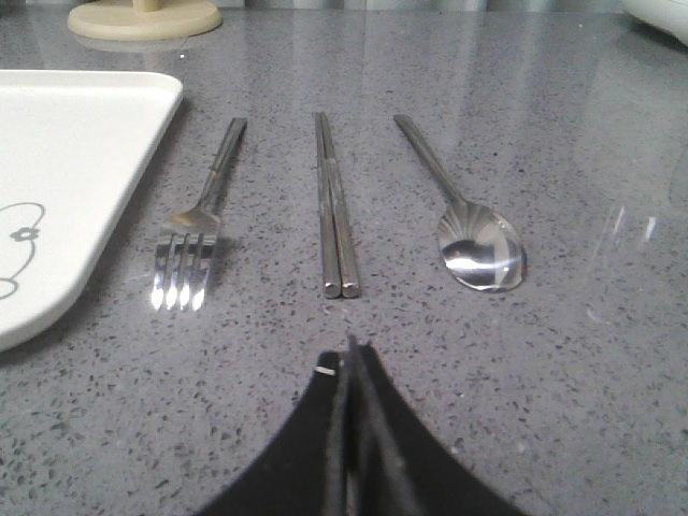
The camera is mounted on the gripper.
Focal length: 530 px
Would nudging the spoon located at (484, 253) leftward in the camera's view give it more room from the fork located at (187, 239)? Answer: no
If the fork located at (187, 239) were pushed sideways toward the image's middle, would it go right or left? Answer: right
